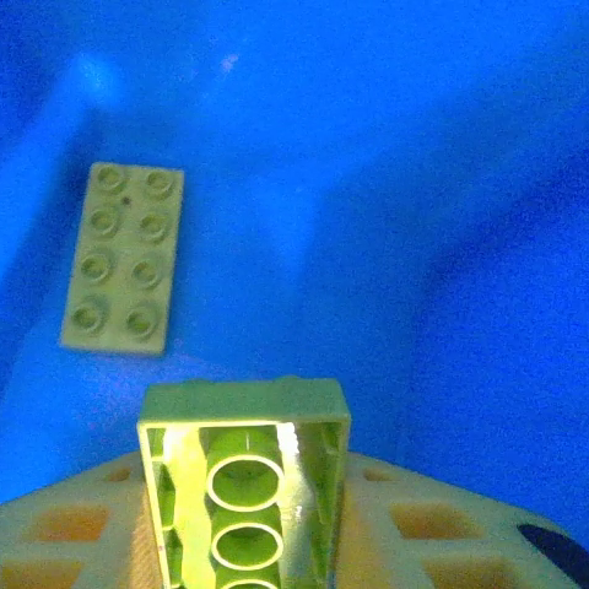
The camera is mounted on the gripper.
need distance the flat lime green studded plate at (123, 258) to the lime green rectangular plastic brick at (246, 471)
Give it in inches. Round it. 4
Wider than 0.6 inches? I mean the flat lime green studded plate. Yes or no? yes
I'd like the distance from the camera to the flat lime green studded plate. Give it in inches. Round it. 6
From this vantage point, how far off is the lime green rectangular plastic brick, in inches? Round it. 3
